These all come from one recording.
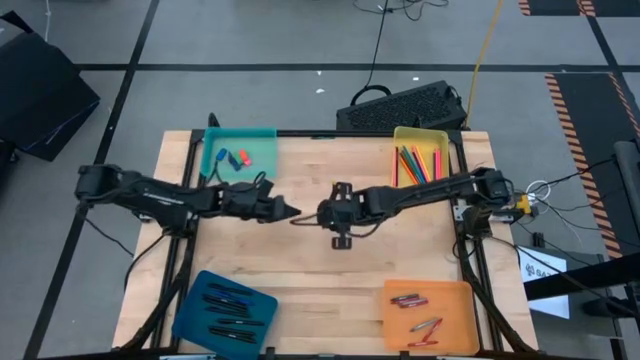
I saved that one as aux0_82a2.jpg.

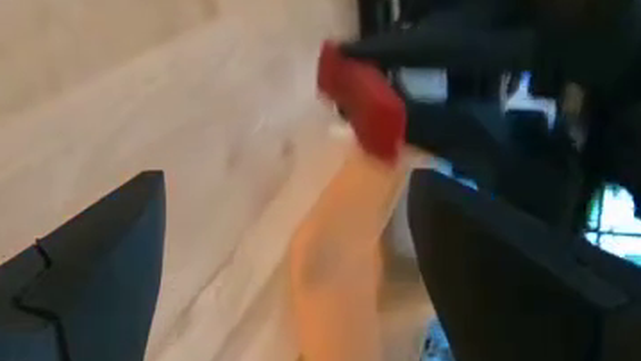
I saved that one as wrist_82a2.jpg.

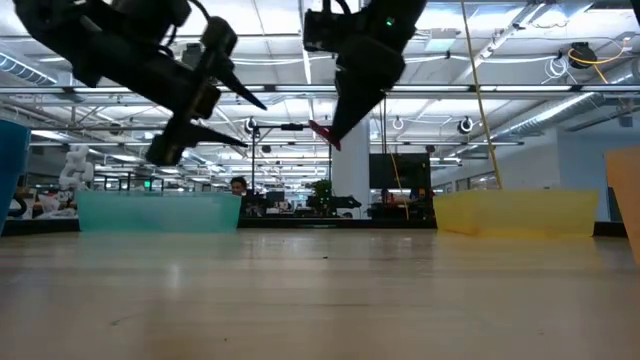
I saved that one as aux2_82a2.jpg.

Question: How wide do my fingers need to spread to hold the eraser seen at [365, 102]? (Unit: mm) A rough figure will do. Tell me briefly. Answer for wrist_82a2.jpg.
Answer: Something like 17 millimetres.

